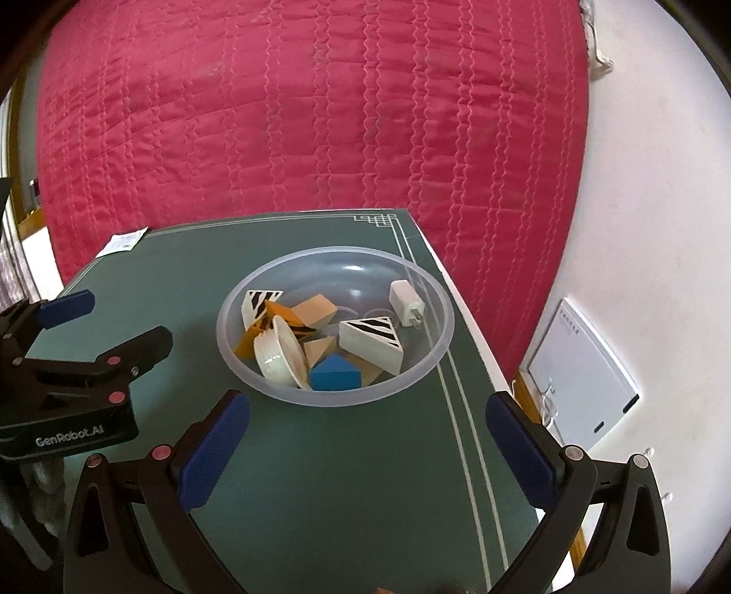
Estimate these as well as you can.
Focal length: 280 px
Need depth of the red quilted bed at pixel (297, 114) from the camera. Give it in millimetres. The red quilted bed at pixel (297, 114) sits 454 mm from the camera.
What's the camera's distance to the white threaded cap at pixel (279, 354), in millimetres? The camera sees the white threaded cap at pixel (279, 354) at a depth of 188 mm.
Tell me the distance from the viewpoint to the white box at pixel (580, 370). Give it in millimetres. The white box at pixel (580, 370) appears at a camera distance of 622 mm.
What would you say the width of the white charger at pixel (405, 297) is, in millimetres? In reality, the white charger at pixel (405, 297) is 31 mm wide.
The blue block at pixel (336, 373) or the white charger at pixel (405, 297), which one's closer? Of the white charger at pixel (405, 297) and the blue block at pixel (336, 373), the camera is closer to the blue block.
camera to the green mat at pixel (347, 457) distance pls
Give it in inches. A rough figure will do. Looking through the camera, the green mat at pixel (347, 457) is about 7 in away.
